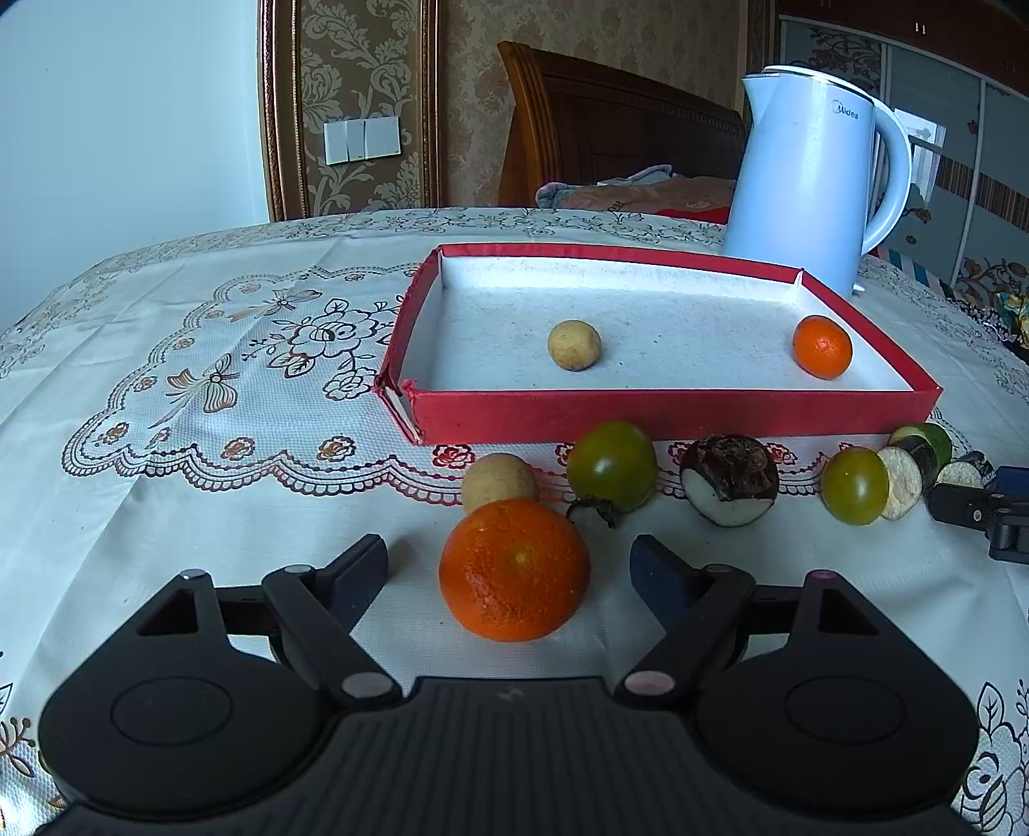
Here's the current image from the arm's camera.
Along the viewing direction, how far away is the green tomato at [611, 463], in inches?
6.6
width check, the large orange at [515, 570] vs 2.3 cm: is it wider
yes
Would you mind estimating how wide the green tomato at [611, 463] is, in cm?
3.4
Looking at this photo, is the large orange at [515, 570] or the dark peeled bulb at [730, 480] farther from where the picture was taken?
dark peeled bulb
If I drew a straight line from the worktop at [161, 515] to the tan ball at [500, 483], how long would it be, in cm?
14.7
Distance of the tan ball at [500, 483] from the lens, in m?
0.160
